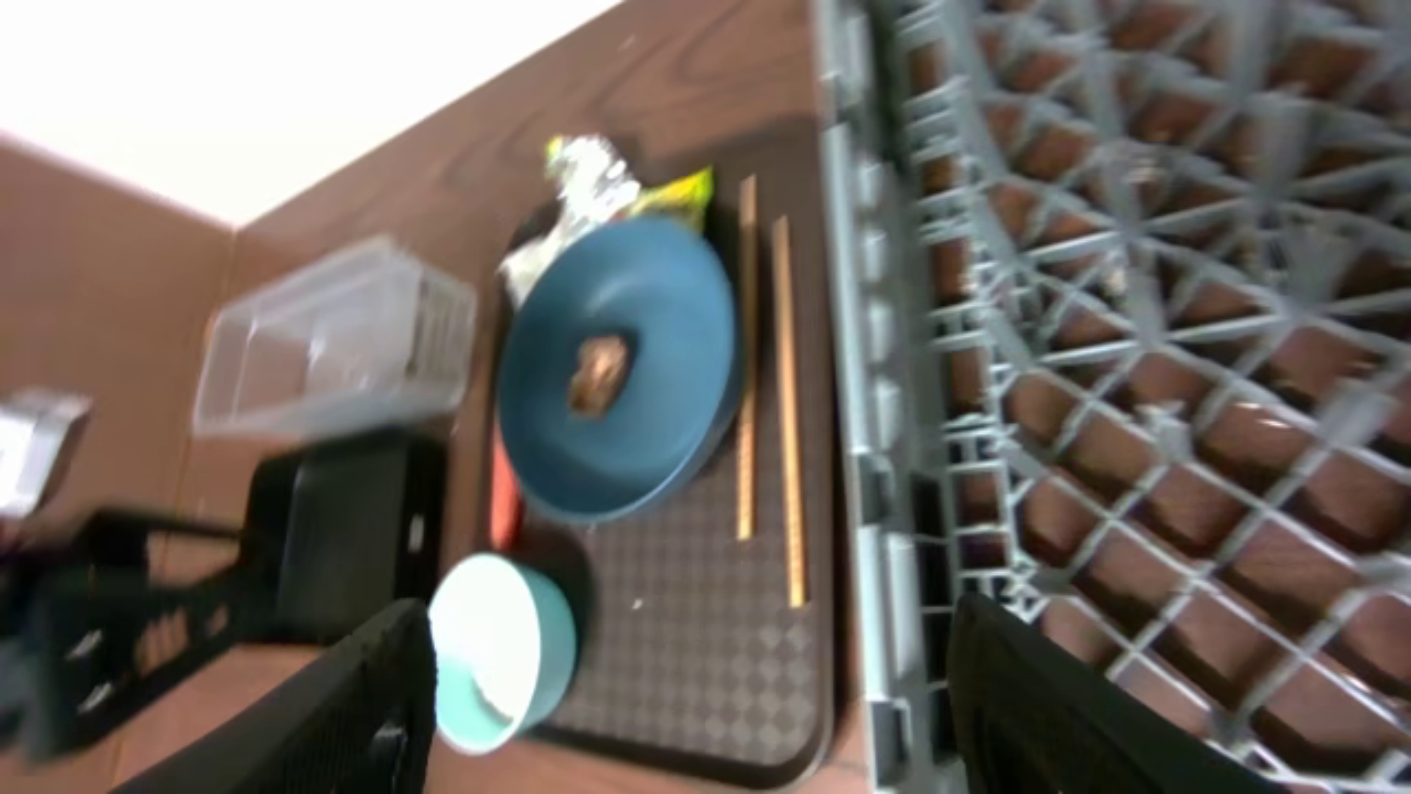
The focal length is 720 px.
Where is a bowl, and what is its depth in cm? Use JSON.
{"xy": [633, 287], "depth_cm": 51.1}
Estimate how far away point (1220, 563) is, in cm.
28.4
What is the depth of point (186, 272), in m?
0.965
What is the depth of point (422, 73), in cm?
71.9
